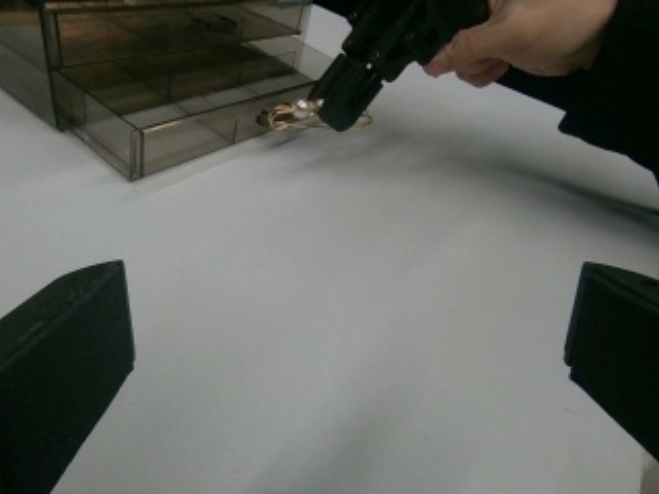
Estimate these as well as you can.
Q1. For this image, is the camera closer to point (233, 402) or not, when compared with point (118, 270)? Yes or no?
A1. no

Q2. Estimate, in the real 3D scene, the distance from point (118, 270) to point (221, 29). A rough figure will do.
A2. 11 inches

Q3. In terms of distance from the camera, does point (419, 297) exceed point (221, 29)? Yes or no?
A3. no

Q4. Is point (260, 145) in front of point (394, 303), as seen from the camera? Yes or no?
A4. no

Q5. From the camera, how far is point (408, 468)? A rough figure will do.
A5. 6 inches

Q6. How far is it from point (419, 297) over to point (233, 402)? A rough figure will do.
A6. 4 inches

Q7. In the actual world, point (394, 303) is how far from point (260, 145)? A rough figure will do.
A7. 6 inches

